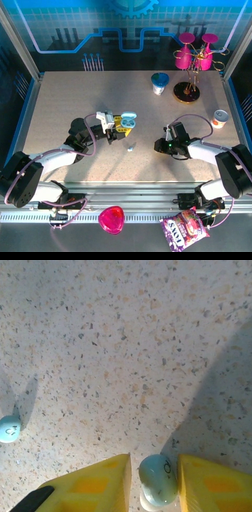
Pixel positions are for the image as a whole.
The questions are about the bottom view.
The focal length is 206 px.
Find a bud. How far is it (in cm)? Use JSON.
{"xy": [156, 474], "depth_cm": 8.9}
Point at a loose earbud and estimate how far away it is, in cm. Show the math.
Position in the image: (8, 429)
Edge pixels: (8, 415), (8, 443)
Size in the image = 443 - 415 = 28 px
Actual size ~ 2.1 cm
Distance from the camera = focal length * actual size / size in the image = 206 * 2.1 / 28 = 15.5 cm
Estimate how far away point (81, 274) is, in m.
0.117
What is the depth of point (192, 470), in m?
0.073
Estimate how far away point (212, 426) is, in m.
0.085
